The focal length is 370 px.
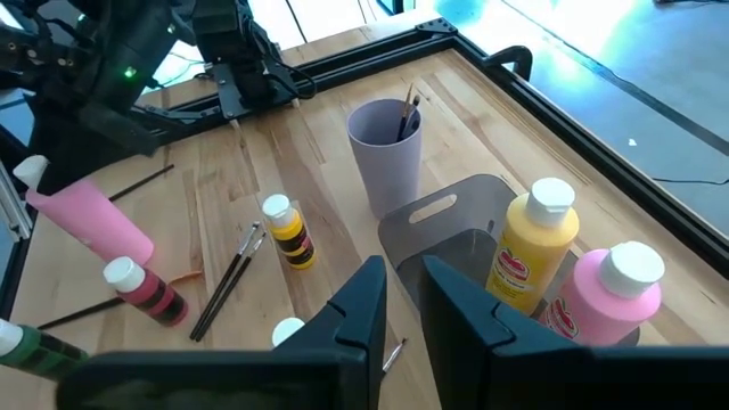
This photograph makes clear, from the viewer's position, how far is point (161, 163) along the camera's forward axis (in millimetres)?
562

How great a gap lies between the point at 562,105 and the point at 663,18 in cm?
106.6

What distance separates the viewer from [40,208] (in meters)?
0.344

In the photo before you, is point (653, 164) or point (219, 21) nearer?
point (219, 21)

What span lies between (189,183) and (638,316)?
530 millimetres

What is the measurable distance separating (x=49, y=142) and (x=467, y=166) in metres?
0.439

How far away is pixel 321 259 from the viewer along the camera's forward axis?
42.5cm

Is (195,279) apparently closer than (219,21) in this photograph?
Yes

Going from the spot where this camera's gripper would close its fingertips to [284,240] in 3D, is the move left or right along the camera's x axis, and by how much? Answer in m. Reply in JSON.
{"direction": "left", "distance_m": 0.099}

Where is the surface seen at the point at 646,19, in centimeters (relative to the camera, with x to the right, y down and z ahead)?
(166.1, -111.8, 221.0)

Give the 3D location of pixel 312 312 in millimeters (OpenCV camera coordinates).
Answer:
(-62, 113, 385)

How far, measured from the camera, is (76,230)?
0.369m

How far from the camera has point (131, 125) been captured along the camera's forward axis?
12.61 inches

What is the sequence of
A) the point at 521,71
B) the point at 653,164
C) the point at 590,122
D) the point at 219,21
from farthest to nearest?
the point at 590,122 > the point at 653,164 > the point at 521,71 > the point at 219,21

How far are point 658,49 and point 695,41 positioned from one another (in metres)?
0.203

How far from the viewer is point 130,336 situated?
0.390 meters

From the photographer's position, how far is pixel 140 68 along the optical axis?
34.3 centimetres

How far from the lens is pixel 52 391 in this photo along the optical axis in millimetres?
362

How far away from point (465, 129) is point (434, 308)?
19.07 inches

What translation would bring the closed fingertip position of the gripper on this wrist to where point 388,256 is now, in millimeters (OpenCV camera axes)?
(7, 35, 268)

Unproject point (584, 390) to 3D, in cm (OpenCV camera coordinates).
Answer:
(2.1, 1.9, 3.7)

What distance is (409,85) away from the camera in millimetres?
616

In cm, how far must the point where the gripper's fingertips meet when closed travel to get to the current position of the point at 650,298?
19.0

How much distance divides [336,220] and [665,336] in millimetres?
350

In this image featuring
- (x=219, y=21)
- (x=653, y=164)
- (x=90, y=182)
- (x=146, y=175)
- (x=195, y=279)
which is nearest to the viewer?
(x=90, y=182)

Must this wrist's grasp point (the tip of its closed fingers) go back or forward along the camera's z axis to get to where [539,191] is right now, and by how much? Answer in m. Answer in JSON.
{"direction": "forward", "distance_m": 0.133}

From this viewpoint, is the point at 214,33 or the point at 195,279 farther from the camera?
the point at 214,33
